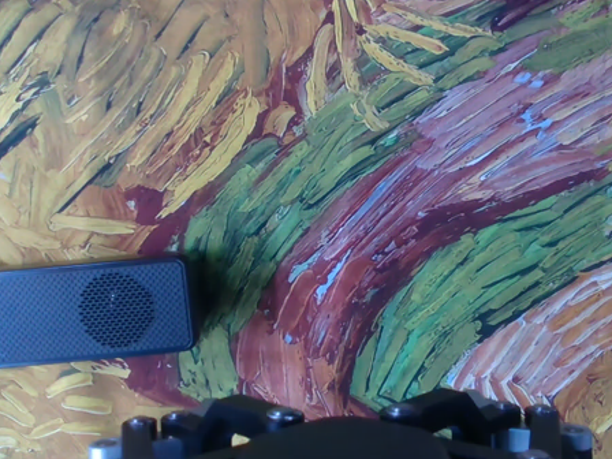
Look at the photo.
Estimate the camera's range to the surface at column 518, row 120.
approximately 420 mm
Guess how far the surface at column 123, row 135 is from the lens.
approximately 432 mm
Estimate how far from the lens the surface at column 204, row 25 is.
approximately 430 mm
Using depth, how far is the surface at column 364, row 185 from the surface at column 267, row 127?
approximately 78 mm
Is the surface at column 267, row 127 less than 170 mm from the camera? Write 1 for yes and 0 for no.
0
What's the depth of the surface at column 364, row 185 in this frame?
approximately 423 mm
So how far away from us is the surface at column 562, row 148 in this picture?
approximately 419 mm
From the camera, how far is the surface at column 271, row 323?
approximately 430 mm
